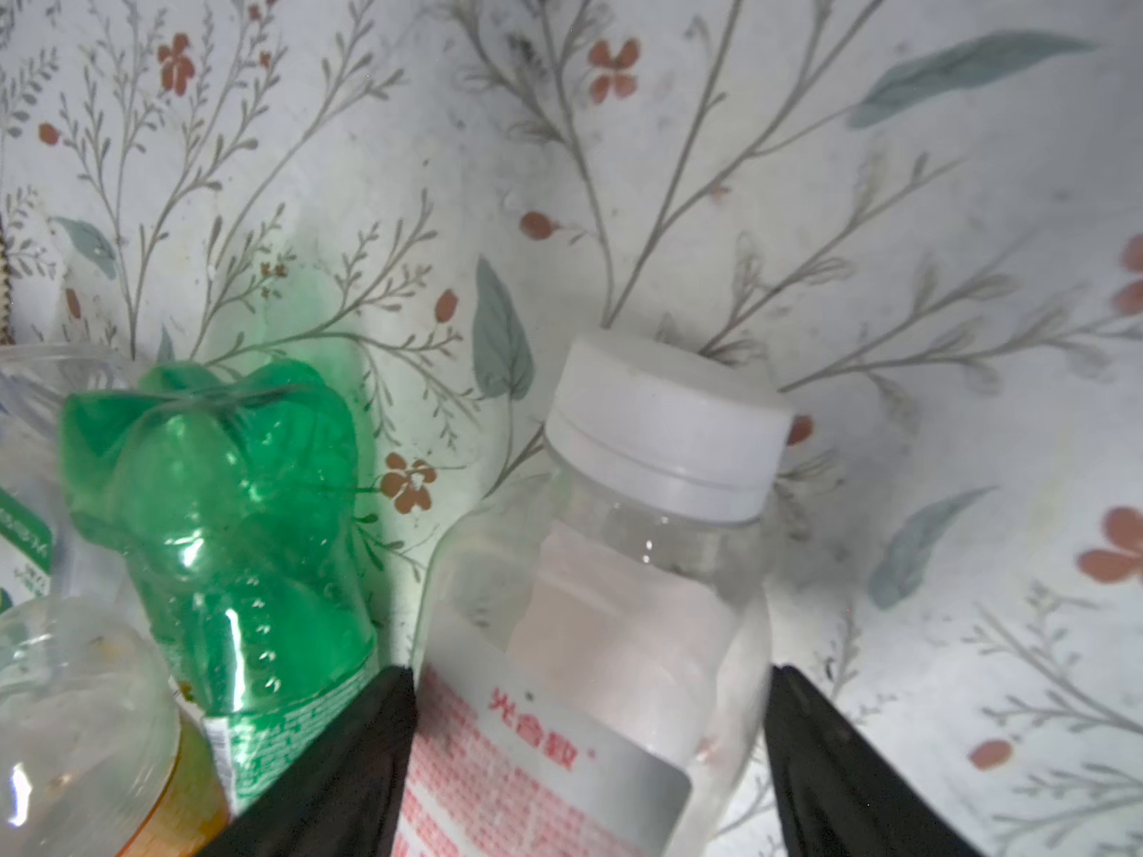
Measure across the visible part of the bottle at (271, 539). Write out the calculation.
Real span ≈ 6.1 cm
Edge pixels: (145, 609), (355, 493)
Span in the image = √((355 − 145)² + (609 − 493)²) = 240 px
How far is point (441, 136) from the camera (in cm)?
11.4
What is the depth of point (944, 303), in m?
0.090
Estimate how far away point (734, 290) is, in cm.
10.0
